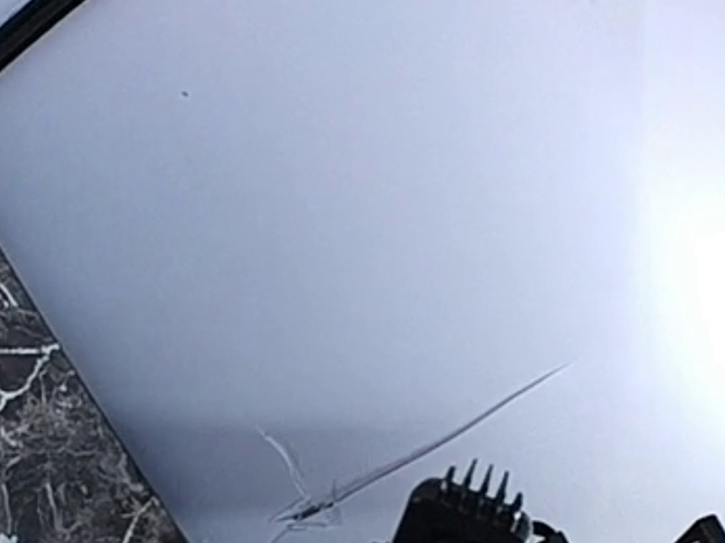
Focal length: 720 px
Tell me if the spot at pixel (21, 331) is nearer to the camera than 100 cm.
(A) No (B) Yes
B
how far away is the spot at pixel (182, 498) from the camera in this shot
(A) 72 cm (B) 36 cm
A
Would you say the spot at pixel (251, 481) lies more than 33 cm from where the camera is?
(A) No (B) Yes
B
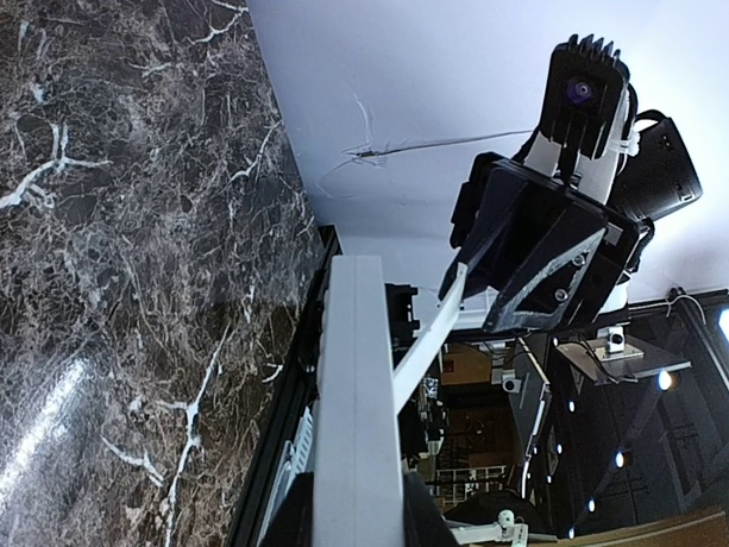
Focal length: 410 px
Tell me if the spot at pixel (162, 391) is nearer to the camera than 70 cm.
(A) No (B) Yes
B
how far away is the spot at pixel (290, 6) from the camera in this shot
(A) 52 cm (B) 7 cm (C) 14 cm (D) 27 cm
A
Would you say the spot at pixel (603, 65) lies more than 6 cm from where the camera is?
(A) No (B) Yes
B
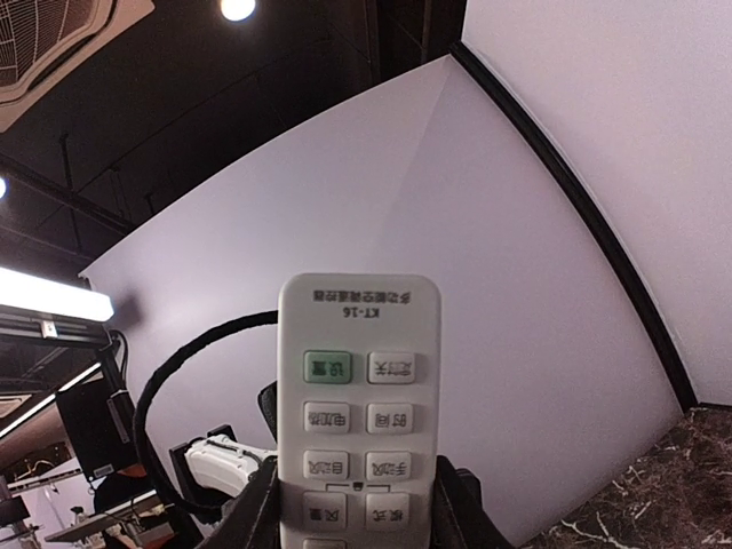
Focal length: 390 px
Tell me if the spot at pixel (313, 164) is nearer to the camera than 130 cm.
(A) No (B) Yes
B
how far away is the spot at pixel (438, 471) from the camera in this shot
(A) 12 cm (B) 8 cm (C) 18 cm (D) 5 cm
B
Would you say the spot at pixel (313, 280) lies more than 15 cm from where the camera is?
(A) No (B) Yes
A
